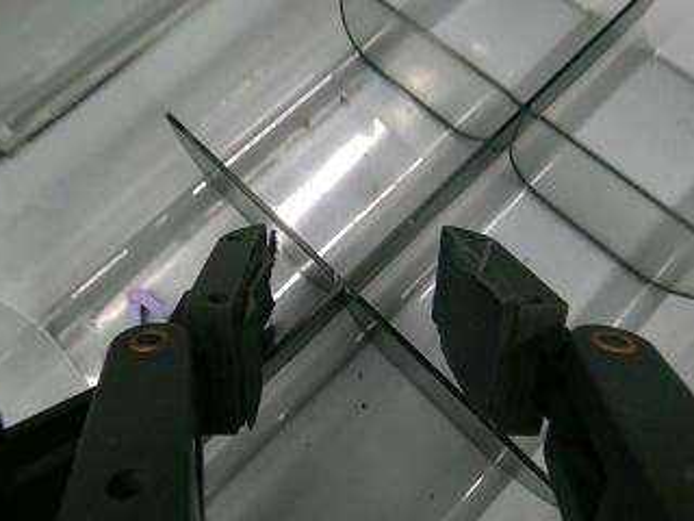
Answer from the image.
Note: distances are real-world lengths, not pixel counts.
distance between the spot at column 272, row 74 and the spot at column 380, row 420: 4.1in.
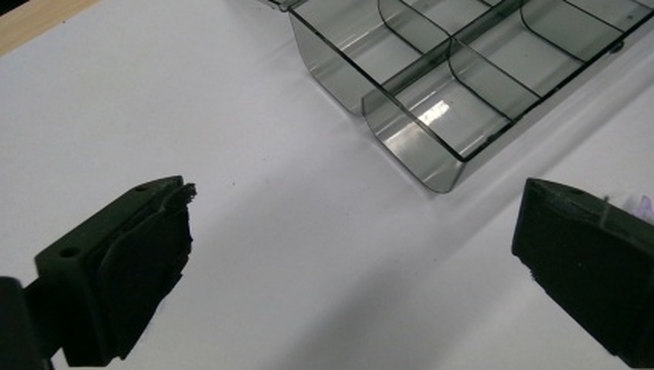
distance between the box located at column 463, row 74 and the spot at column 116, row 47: 9.7in.
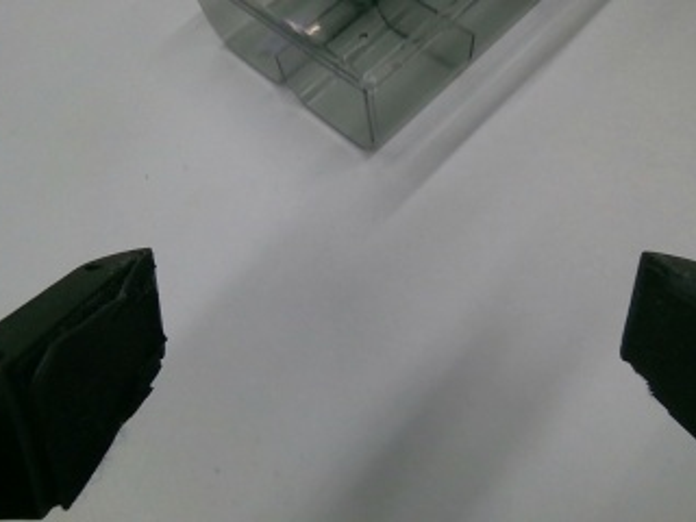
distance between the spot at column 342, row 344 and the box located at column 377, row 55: 5.7in.
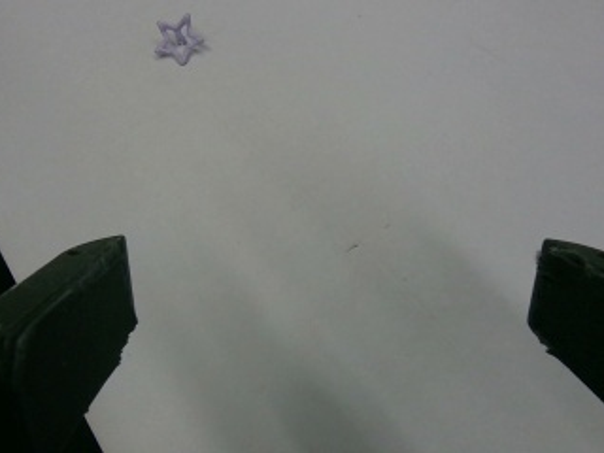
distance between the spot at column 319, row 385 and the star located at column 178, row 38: 8.4in.
